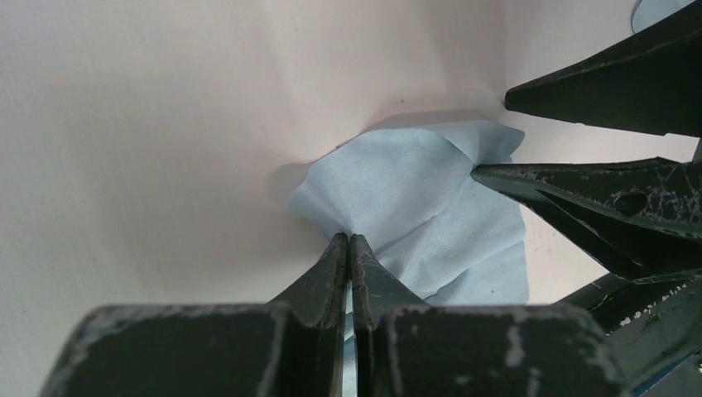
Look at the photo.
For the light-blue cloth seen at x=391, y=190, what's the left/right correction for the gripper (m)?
0.019 meters to the right
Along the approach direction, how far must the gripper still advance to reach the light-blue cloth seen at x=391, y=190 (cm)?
2.3 centimeters
